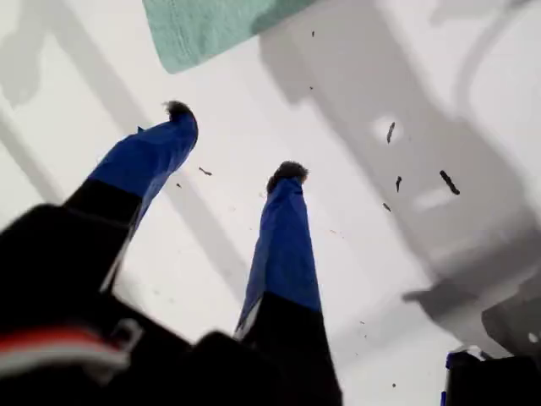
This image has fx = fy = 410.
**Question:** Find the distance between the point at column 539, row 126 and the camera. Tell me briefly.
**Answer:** That's 186 millimeters.

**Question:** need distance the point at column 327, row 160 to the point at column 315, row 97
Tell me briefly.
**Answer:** ~37 millimeters

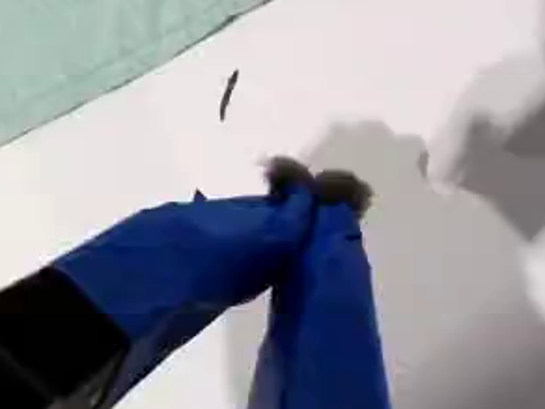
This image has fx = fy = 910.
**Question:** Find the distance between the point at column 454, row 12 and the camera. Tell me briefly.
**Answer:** That's 191 millimeters.

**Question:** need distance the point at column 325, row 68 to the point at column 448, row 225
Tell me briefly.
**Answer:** ~44 millimeters

